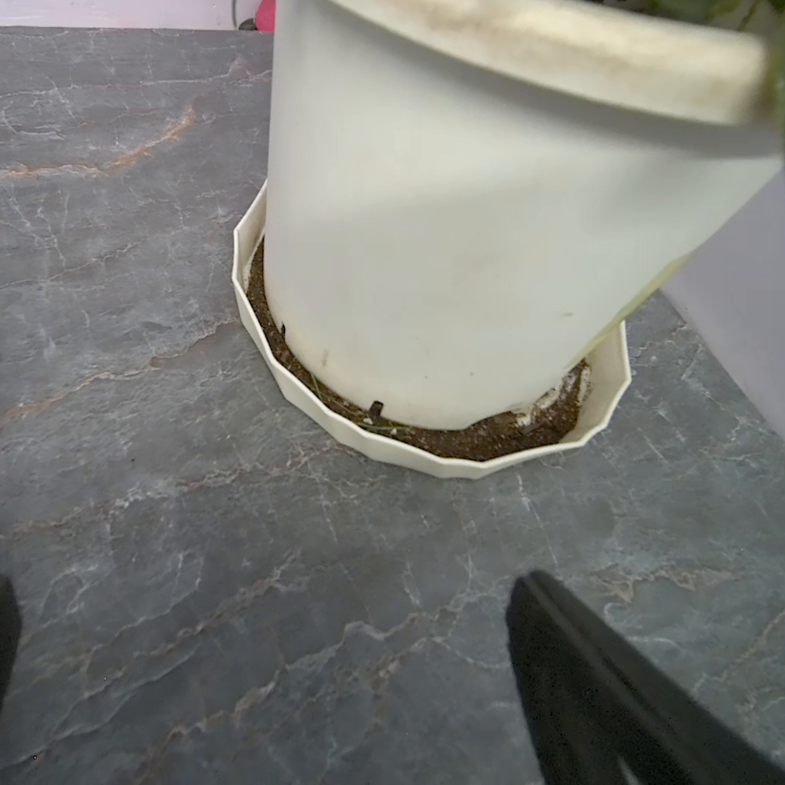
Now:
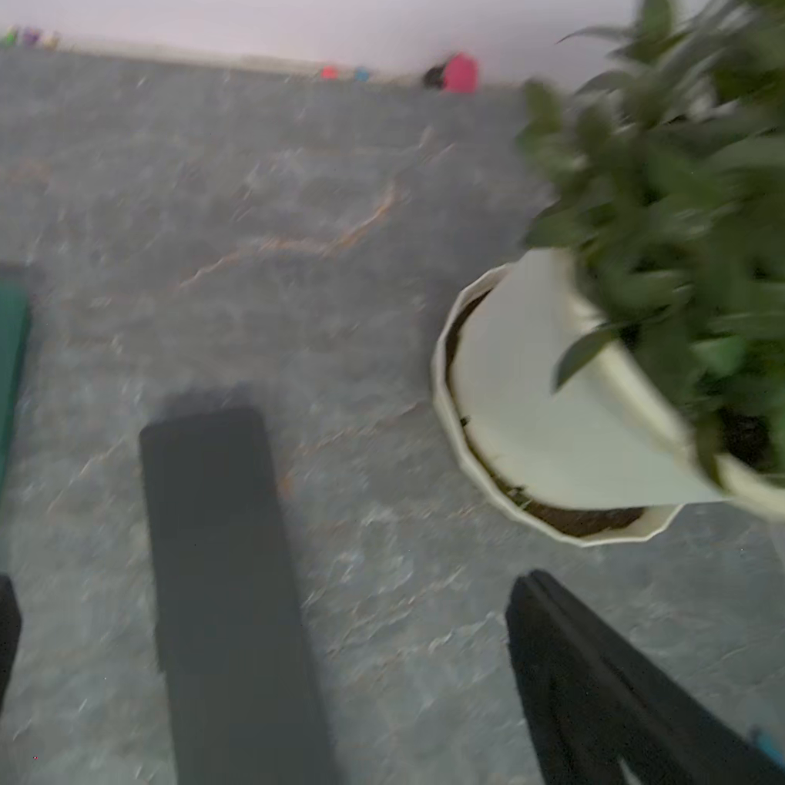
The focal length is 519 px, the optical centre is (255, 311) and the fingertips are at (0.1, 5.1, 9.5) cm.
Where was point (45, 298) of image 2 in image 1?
out of view
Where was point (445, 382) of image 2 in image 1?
[254, 291]
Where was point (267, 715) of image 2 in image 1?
out of view
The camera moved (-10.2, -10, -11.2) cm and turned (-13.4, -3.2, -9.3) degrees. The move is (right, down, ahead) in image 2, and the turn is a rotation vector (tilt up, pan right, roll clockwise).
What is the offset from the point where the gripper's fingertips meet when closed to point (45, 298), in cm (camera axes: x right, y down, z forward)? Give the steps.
Same point in image 1: out of view, so can't triangulate
Estimated depth ≈ 32.0 cm
Right of the camera = (x - centre x) * depth / focal length = (45 - 255) * 32.0 / 519 = -12.9 cm
Down from the camera = (y - centre y) * depth / focal length = (298 - 311) * 32.0 / 519 = -0.8 cm
Offset = (right, down, depth) - fingertips = (-12.9, -0.8, 32.0) - (0.1, 5.1, 9.5) = (-13.0, -5.9, 22.5) cm
Between the fingers? no
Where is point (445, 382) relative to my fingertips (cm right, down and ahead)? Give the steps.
Same point in image 1: (254, 291)
Lens distortion: small
Without the rotation = (254, 291) rotated by (13.4, 3.2, 9.3) degrees = (297, 169)
Disparity in y = 169 - 382 = -213 px
Pixels from centre = 169 - 311 = -142 px
Depth = (focal length * move down - pixels from centre * move ahead) / disparity = (519 * (-10) - (-142) * (-11.2)) / (-213) = (-5190 - 1590.4) / (-213) = -6780.4 / (-213) = 31.8 cm
Right of the camera ≈ 11.6 cm
Down from the camera ≈ 4.1 cm
Offset = (right, down, depth) - fingertips = (11.6, 4.1, 31.8) - (0.1, 5.1, 9.5) = (11.5, -1.0, 22.3) cm
Between the fingers? no
